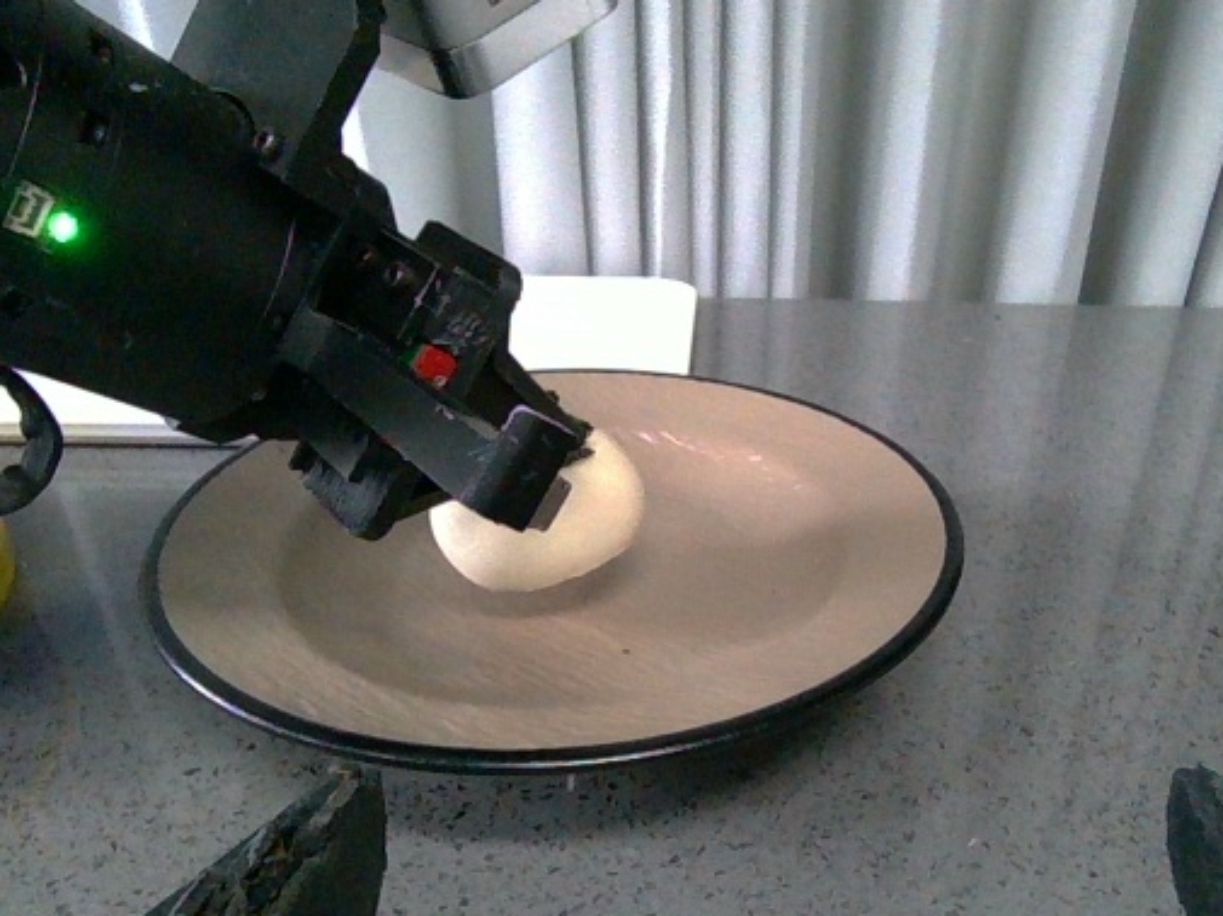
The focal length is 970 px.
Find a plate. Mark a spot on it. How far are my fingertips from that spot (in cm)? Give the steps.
Where the fingertips would meet: at (752, 795), depth ~ 10.0 cm
Plate: at (790, 565), depth ~ 30.1 cm
Forward = object depth - fingertip depth = 30.1 - 10.0 = 20.1 cm
Right of the fingertips ~ 2.8 cm
Down from the fingertips ~ -2.7 cm
Distance = sqrt(forward**2 + right**2 + down**2) = sqrt(20.1**2 + 2.8**2 + (-2.7)**2) = 20.5 cm
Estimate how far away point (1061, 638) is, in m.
0.310
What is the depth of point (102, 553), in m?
0.358
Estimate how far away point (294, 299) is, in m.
0.190
